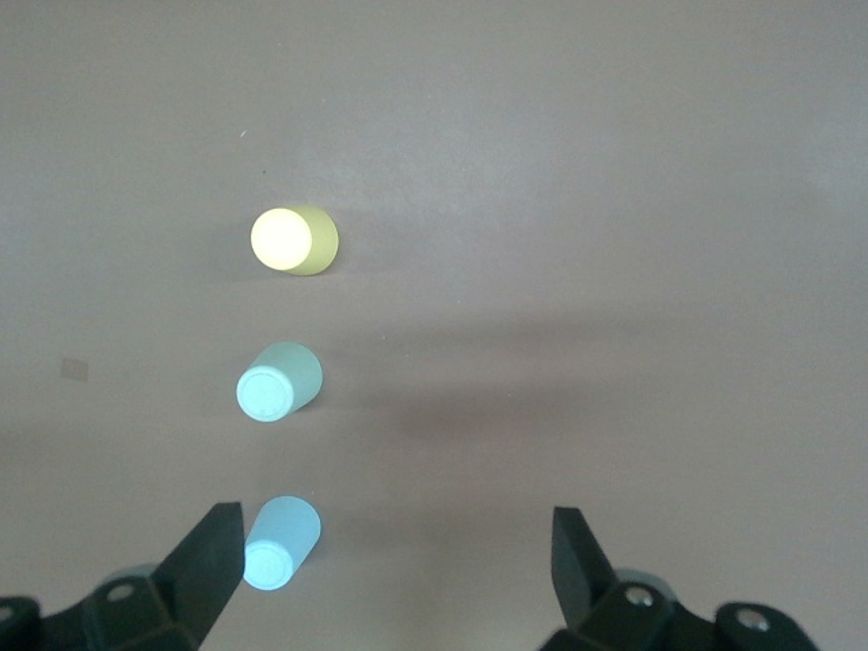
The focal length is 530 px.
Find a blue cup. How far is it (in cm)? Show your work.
Position in the image: (285, 535)
Endpoints: (257, 587), (301, 500)
Size in the image = √((301 − 257)² + (587 − 500)²) = 97 px
Actual size ≈ 10.0 cm
Depth = focal length × actual size ÷ size in the image = 530 × 10.0 ÷ 97 = 54.6 cm
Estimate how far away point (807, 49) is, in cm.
52.7
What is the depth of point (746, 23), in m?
0.525
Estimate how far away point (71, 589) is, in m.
0.632
